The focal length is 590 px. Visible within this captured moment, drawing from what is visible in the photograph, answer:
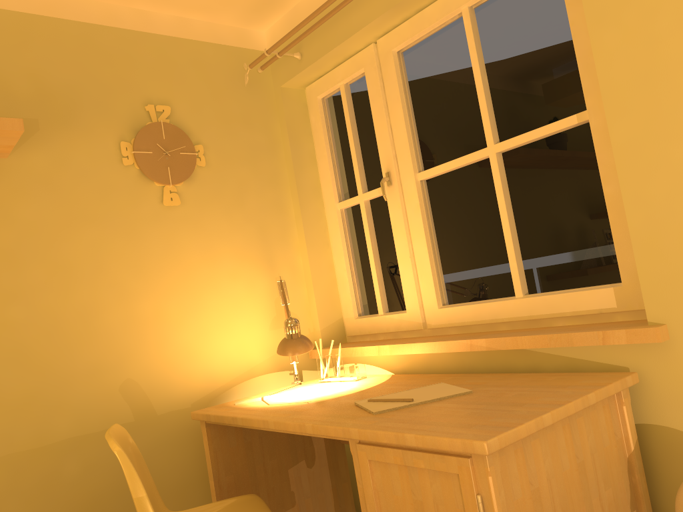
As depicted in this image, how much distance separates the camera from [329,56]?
2.58 m

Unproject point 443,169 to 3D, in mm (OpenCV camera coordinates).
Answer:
(393, -336, 2286)

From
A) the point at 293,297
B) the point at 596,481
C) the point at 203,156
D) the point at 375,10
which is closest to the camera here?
the point at 596,481

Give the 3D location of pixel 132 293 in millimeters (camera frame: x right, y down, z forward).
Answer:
(-811, 144, 2295)

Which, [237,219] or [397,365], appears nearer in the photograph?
[397,365]

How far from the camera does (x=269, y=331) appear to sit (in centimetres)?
265

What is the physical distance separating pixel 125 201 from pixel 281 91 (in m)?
0.95

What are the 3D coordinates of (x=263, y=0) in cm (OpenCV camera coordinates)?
(-35, -113, 260)

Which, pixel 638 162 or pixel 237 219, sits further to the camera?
pixel 237 219

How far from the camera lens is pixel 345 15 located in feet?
8.00

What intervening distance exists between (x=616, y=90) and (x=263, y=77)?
1.72 meters

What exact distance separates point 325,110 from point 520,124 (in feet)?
3.58

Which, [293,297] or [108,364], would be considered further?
[293,297]

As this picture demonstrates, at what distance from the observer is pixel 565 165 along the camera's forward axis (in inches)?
75.4

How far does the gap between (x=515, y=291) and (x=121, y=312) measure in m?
1.47

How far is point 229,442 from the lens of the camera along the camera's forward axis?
7.43 feet

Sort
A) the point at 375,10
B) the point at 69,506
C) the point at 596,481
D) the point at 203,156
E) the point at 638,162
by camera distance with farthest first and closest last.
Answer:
the point at 203,156
the point at 375,10
the point at 69,506
the point at 638,162
the point at 596,481

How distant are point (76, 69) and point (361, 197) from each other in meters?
1.26

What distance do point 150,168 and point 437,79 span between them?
1197 millimetres

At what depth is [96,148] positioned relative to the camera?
2.30 metres

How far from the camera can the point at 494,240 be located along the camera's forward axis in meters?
2.15

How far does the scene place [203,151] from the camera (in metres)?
2.58

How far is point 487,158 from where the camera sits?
7.03 feet
